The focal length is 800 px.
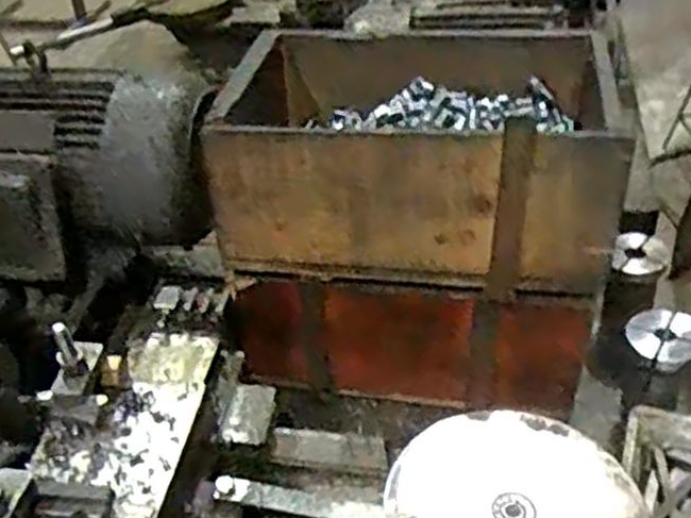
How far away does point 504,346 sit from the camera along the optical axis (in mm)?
781

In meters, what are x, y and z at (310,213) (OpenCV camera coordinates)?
(-0.031, -0.040, 0.722)

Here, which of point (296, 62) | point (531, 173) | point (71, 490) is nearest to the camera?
point (71, 490)

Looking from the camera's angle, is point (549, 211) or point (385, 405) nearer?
point (549, 211)

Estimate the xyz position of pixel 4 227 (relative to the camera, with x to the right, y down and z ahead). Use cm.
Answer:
(-37.0, -3.5, 85.7)

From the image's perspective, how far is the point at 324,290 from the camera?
784mm

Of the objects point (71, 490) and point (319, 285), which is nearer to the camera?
point (71, 490)

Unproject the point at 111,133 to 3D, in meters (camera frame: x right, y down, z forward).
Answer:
(-0.248, -0.133, 0.848)

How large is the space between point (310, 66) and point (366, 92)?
0.243 ft

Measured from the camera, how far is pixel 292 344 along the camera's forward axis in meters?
0.84

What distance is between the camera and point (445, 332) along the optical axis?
0.79m

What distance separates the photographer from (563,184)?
0.67 m

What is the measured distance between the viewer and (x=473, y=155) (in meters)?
0.68

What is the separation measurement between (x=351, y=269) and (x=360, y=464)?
18.7 centimetres

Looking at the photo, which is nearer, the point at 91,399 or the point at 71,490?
the point at 71,490

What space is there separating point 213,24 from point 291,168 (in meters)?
0.97

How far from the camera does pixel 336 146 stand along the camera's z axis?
26.72 inches

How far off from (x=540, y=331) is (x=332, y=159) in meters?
0.26

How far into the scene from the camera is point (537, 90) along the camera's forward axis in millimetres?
858

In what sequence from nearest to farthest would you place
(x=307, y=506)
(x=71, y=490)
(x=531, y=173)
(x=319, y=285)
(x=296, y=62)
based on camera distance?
(x=71, y=490) → (x=307, y=506) → (x=531, y=173) → (x=319, y=285) → (x=296, y=62)

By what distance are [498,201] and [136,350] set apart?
0.35 metres

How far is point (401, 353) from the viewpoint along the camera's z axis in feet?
2.69
